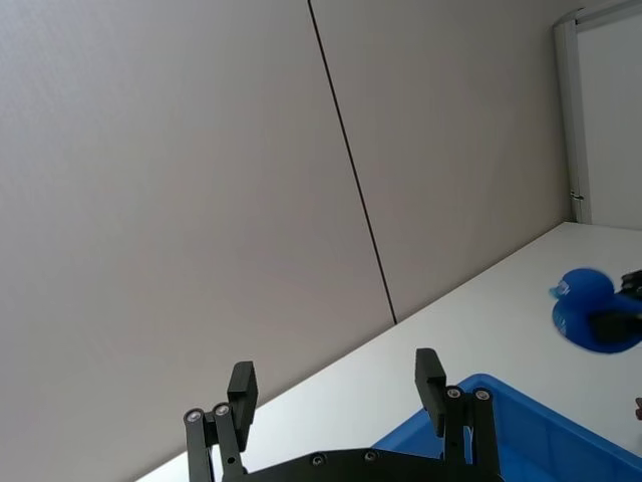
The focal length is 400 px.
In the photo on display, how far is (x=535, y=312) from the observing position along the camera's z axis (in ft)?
1.746

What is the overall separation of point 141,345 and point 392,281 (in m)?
0.349

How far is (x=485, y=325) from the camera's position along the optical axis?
0.537 metres

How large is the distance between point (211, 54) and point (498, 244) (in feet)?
1.784

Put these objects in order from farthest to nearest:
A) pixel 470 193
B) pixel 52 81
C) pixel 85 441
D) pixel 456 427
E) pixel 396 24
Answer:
pixel 470 193
pixel 396 24
pixel 85 441
pixel 52 81
pixel 456 427

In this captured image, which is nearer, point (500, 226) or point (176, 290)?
point (176, 290)

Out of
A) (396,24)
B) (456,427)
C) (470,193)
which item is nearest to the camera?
(456,427)

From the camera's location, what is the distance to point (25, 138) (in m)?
0.370

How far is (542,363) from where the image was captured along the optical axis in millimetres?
447

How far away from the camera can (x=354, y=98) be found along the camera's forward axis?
1.713ft

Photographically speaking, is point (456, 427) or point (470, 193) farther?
point (470, 193)

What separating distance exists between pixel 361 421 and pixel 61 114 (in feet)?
1.463

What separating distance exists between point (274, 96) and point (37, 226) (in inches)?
11.27

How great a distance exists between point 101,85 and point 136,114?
40 millimetres

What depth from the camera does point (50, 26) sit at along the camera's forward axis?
1.207 ft

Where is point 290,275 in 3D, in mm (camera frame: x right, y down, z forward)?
(-42, 53, 517)

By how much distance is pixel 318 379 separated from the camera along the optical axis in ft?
1.738

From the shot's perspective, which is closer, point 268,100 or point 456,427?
point 456,427

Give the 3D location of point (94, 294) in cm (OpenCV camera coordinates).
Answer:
(-24.1, 6.3, 41.5)

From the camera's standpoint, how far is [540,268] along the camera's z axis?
63.2 centimetres

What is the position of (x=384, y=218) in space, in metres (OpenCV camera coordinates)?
(0.089, -0.024, 0.572)

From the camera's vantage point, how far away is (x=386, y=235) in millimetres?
578

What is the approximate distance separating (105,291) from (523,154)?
2.180 ft
